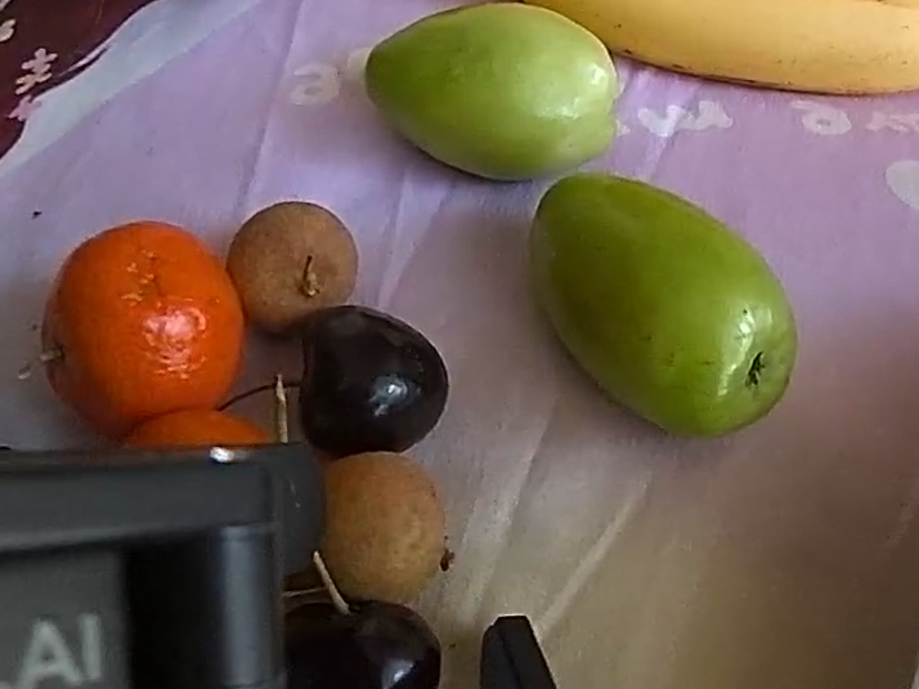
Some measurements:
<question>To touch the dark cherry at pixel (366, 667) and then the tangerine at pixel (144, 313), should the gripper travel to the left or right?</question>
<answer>left</answer>
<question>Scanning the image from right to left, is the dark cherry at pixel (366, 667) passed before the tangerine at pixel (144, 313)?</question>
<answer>yes</answer>
